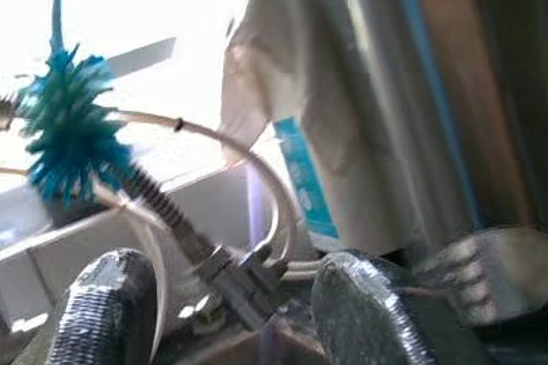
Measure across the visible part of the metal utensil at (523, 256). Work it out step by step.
Real size ≈ 4.6 cm
Edges: (513, 227), (541, 306)
Size in pixels = √((541 - 513)² + (306 - 227)²) = 84 px
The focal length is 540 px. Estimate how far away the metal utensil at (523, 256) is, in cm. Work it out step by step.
Distance from the camera = focal length × real size / size in pixels = 540 × 4.6 / 84 = 29.6 cm
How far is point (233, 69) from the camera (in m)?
0.429
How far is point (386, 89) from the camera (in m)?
0.304
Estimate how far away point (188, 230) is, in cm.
31.9
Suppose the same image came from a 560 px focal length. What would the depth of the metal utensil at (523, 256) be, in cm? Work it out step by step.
Distance from the camera = focal length × real size / size in pixels = 560 × 4.6 / 84 = 30.7 cm
